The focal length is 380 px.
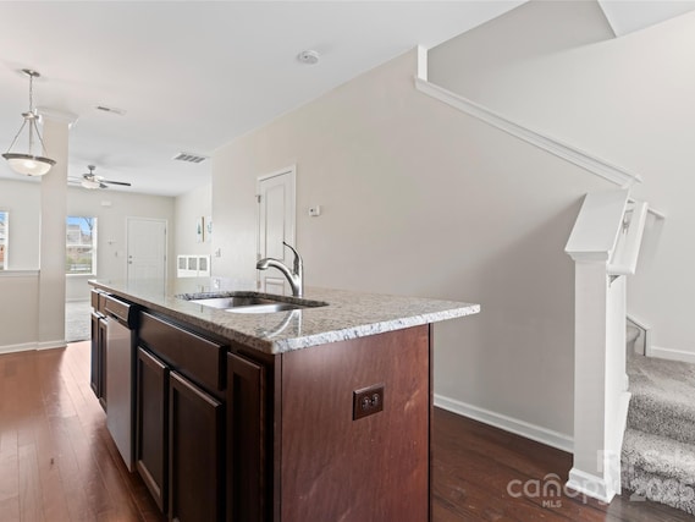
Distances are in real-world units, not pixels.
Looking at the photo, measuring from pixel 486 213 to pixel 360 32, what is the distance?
5.31 ft

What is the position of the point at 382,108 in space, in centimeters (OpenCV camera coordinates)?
(30, -130, 323)

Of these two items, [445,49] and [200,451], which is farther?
[445,49]

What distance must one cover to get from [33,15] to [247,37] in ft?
4.63

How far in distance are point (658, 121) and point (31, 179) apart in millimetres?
10043

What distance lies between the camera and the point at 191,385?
1.18 m

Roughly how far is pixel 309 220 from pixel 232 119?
166 cm

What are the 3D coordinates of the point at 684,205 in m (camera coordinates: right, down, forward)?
(2.18, -0.36, 2.54)

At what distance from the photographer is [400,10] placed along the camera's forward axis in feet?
8.42

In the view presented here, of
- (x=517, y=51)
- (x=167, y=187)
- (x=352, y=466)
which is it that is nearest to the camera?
(x=352, y=466)

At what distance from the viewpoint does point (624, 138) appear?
2.73 metres

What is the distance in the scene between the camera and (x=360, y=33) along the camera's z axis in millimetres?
2813

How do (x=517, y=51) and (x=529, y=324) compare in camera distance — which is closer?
(x=529, y=324)

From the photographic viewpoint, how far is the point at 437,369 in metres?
2.91

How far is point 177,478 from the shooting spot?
1.31m

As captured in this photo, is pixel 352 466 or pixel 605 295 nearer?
pixel 352 466

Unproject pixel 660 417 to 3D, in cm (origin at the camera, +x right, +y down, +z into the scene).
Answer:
(158, 79, 198)

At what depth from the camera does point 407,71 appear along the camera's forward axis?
3.06m

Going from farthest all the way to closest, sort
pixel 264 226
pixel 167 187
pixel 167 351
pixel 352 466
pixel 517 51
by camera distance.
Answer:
pixel 167 187, pixel 264 226, pixel 517 51, pixel 167 351, pixel 352 466

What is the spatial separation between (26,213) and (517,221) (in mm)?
9374

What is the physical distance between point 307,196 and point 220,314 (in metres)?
2.98

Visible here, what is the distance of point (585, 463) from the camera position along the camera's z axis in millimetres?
1828

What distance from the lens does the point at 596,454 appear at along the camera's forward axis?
70.5 inches
